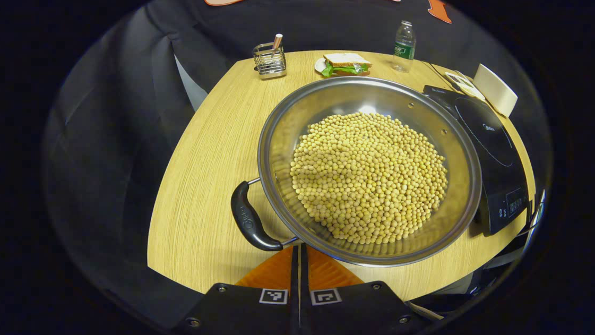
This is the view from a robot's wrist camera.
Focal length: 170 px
> Tell me how far into the scene the steel pot at (273, 148) sits, measured from the camera. I need it in cm. A rough figure will do.
18
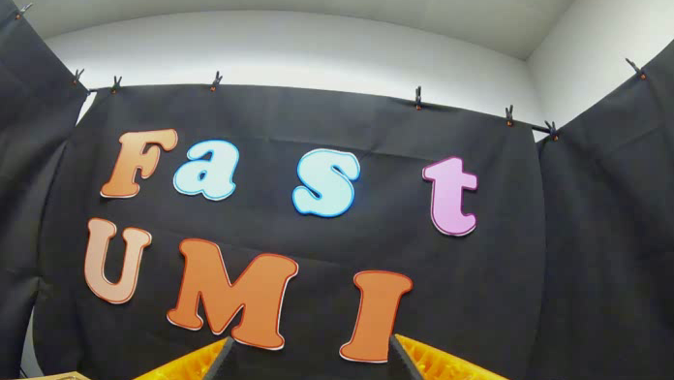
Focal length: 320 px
> Tell me how far into the scene point (522, 332) sits, measured from the camera. I need it in cm. A rough figure will do.
71
